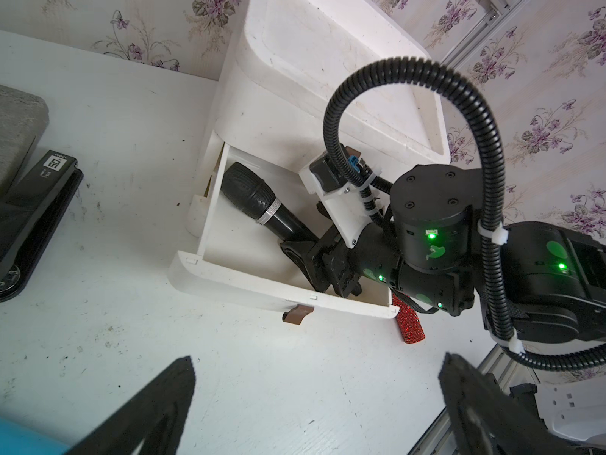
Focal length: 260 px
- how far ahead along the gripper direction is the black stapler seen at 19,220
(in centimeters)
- 15 cm.
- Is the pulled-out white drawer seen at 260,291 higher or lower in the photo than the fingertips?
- Higher.
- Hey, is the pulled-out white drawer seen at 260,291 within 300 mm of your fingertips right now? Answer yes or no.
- Yes.
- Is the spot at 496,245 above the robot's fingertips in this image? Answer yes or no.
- Yes.
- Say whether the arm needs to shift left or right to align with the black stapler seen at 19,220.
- Left.
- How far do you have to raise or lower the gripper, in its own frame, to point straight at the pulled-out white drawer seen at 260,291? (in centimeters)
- 5 cm down.
